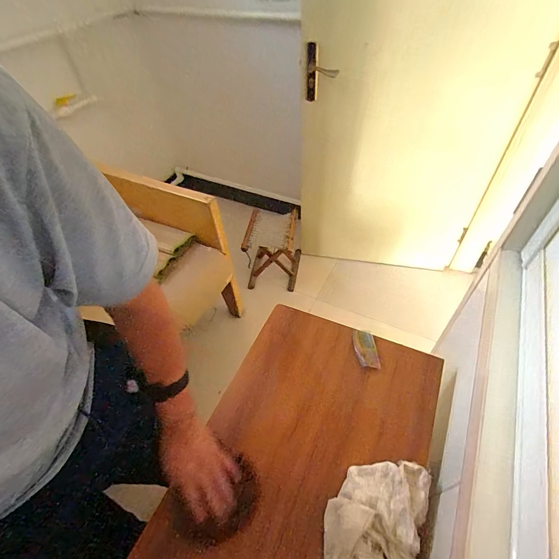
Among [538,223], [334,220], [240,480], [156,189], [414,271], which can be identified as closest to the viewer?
[240,480]

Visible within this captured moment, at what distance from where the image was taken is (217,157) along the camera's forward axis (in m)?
2.063

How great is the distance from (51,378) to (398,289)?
1636 mm

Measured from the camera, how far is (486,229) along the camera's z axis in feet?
5.122

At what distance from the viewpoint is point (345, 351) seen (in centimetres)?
72.3

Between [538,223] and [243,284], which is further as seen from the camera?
[243,284]

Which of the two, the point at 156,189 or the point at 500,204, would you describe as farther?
the point at 500,204

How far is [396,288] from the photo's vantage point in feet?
5.639

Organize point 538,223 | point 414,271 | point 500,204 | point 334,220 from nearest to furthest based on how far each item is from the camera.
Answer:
point 538,223
point 500,204
point 414,271
point 334,220

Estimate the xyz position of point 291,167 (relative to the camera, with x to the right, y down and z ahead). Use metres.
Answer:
(0.070, -0.670, 1.943)

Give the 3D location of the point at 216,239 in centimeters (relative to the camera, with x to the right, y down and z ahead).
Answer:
(-23.5, -15.1, 122.2)

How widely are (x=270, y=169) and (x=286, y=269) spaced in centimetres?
67.9

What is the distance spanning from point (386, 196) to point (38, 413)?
176.7 cm

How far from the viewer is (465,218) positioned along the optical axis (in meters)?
1.606

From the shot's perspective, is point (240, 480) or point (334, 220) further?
point (334, 220)

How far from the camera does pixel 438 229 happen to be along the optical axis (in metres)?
1.716

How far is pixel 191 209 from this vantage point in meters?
1.156

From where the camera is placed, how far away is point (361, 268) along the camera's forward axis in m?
1.812

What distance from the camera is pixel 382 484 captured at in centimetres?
52.9

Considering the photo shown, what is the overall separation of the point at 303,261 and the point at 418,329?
27.01 inches

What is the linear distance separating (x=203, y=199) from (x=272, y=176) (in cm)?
99.6

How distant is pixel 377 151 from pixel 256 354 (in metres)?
1.335

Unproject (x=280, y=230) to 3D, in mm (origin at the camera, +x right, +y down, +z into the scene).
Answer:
(6, -238, 1583)
